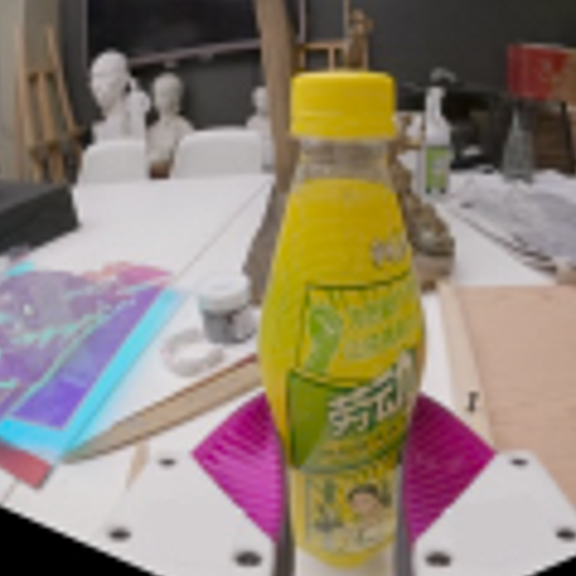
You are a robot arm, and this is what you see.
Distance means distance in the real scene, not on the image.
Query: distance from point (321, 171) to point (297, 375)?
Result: 54mm.
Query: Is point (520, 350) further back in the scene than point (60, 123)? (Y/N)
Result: N.
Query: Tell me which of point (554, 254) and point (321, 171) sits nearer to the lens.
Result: Point (321, 171).
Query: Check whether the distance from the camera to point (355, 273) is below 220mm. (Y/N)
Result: Y.
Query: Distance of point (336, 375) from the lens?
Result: 110mm.
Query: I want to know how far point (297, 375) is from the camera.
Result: 114mm.
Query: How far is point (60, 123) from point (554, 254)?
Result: 2932mm.
